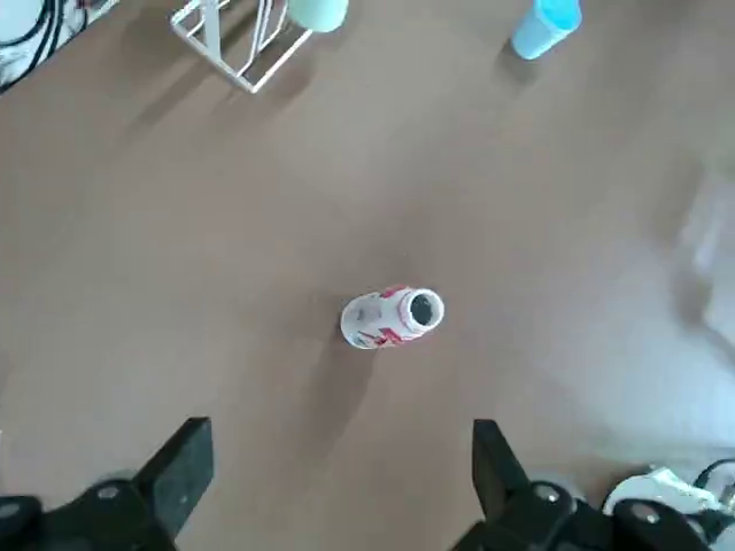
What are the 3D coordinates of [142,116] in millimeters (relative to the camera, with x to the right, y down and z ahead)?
(-277, -203, 541)

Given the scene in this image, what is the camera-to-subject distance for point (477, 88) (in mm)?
693

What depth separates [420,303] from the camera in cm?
40.9

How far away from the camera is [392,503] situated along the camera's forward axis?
0.56m

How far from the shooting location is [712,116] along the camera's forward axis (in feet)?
2.77

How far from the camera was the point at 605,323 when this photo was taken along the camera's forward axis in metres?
0.70

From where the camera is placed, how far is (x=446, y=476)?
58.5 cm

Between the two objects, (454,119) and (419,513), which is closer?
(419,513)

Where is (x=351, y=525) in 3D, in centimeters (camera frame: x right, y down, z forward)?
(-2.1, 29.8, 54.1)

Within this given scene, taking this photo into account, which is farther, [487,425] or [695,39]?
[695,39]

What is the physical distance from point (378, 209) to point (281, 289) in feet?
0.57

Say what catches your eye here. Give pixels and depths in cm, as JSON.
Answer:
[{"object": "cup", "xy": [544, 24], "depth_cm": 64.5}, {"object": "bottle", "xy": [391, 317], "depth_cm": 41.9}]

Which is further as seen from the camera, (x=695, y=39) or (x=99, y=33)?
(x=695, y=39)

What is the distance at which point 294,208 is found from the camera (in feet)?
1.90

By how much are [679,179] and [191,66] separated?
823 millimetres

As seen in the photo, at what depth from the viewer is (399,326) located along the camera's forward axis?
41.3cm

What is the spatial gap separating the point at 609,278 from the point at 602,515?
2.306ft

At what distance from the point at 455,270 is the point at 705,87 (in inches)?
26.45
